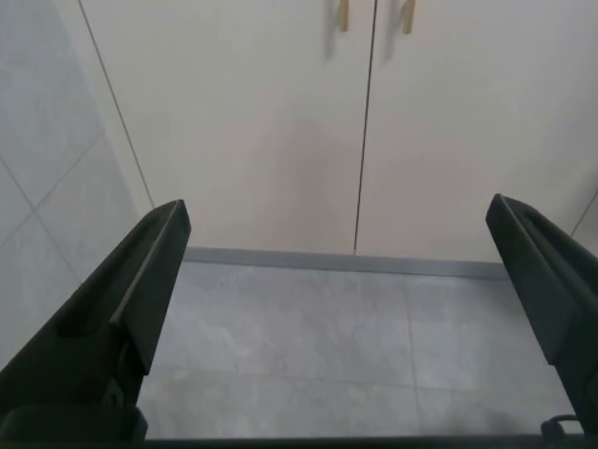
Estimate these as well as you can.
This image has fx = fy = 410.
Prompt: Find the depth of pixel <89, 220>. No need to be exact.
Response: Roughly 67 centimeters

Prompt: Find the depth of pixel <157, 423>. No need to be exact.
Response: Roughly 76 centimeters

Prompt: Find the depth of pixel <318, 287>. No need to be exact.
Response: Roughly 97 centimeters

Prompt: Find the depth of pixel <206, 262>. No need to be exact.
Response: Roughly 102 centimeters

